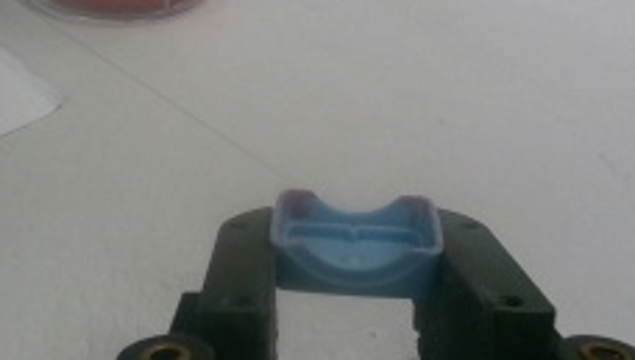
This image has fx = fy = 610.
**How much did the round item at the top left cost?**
I can't tell its price from the photo.

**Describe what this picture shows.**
A dark two-fingered gripper holds a small blue plastic piece above a white surface, with part of a round reddish item and a white corner of something at the left.

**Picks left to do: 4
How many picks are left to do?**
There are 4 picks left to do.

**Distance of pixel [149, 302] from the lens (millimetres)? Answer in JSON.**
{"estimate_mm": 146}

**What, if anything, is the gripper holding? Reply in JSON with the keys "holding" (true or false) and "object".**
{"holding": true, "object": "small blue plastic piece with a curved notch"}

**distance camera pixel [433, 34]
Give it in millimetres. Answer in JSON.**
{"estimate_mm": 256}

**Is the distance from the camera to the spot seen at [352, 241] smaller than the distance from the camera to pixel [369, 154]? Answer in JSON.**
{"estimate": true}

